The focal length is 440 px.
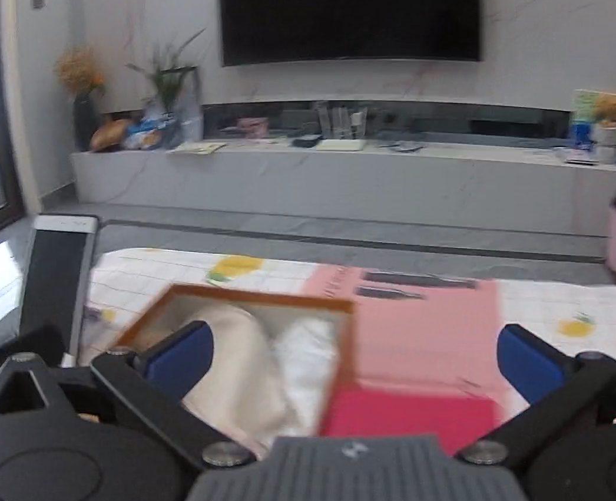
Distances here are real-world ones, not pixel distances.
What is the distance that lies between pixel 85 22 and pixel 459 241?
8.045ft

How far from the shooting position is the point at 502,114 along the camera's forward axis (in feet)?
5.644

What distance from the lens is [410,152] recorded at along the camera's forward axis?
1.718 m

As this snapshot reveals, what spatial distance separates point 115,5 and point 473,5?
1.937 metres

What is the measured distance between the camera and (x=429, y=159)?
166.9 centimetres

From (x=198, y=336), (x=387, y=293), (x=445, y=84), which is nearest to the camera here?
(x=198, y=336)

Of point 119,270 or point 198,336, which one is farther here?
point 119,270

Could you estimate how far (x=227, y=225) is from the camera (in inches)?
76.87

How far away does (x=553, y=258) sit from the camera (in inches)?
56.90

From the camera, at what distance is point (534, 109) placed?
1.663 m

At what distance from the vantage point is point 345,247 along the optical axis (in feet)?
5.489

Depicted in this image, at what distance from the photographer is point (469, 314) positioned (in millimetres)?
566

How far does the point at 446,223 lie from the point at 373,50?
788mm

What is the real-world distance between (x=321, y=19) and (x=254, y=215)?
3.037ft

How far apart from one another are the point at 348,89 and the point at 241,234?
0.805 m

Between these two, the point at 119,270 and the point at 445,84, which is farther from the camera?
the point at 445,84

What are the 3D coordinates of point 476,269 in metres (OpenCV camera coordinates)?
(0.579, 0.069, 1.445)

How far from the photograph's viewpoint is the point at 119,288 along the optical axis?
70.0cm

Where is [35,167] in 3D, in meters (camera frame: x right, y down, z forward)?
(-1.661, -0.460, 2.266)

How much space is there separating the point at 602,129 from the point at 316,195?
1.270 m

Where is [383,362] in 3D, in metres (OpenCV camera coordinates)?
(0.087, 0.132, 0.504)

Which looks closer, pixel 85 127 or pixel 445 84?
pixel 445 84

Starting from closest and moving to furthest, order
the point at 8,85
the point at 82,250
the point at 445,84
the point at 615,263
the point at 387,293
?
the point at 82,250, the point at 387,293, the point at 615,263, the point at 445,84, the point at 8,85
